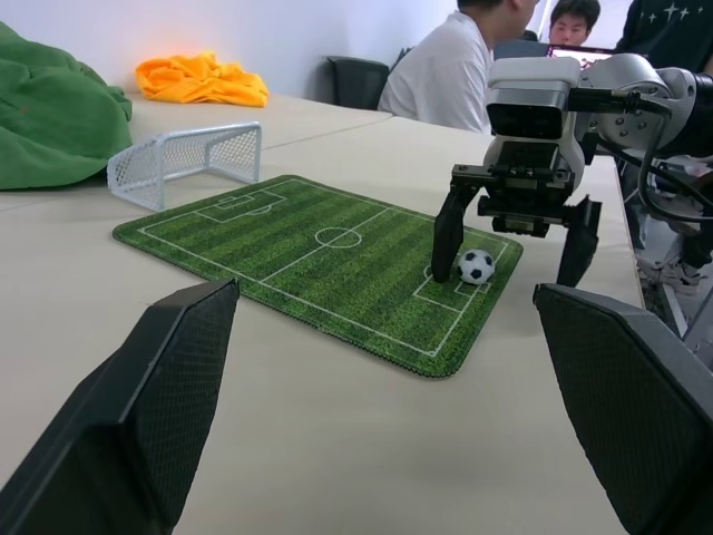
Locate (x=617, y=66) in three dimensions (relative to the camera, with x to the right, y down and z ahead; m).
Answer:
(0.164, -0.127, 0.270)

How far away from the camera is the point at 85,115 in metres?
0.407

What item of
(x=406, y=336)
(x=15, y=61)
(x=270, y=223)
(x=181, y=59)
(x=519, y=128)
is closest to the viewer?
(x=406, y=336)

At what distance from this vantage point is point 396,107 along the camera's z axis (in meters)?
1.135

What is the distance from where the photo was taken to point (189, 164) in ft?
1.331

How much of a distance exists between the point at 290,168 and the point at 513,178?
261mm

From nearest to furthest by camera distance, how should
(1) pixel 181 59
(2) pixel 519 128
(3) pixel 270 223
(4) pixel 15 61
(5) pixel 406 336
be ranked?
(5) pixel 406 336, (2) pixel 519 128, (3) pixel 270 223, (4) pixel 15 61, (1) pixel 181 59

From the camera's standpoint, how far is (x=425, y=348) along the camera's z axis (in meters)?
0.209

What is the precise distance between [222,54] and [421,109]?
0.490 metres

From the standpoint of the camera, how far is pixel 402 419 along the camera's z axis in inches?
6.68

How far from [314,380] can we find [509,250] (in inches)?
8.16

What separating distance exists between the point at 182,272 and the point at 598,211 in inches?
9.66

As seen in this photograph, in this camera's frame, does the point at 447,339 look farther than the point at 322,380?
Yes

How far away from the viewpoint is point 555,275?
30.5 centimetres

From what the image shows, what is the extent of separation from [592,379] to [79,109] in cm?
48.0

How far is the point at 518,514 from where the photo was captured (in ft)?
0.449

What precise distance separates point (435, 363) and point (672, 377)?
0.142 meters

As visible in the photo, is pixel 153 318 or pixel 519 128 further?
pixel 519 128

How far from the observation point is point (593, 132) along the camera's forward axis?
297mm

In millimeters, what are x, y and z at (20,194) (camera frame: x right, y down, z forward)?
(-254, -56, 326)

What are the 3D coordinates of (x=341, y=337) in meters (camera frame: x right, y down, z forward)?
(-0.007, 0.033, 0.211)

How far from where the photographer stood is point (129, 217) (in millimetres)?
308

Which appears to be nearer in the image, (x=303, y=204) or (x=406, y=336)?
(x=406, y=336)
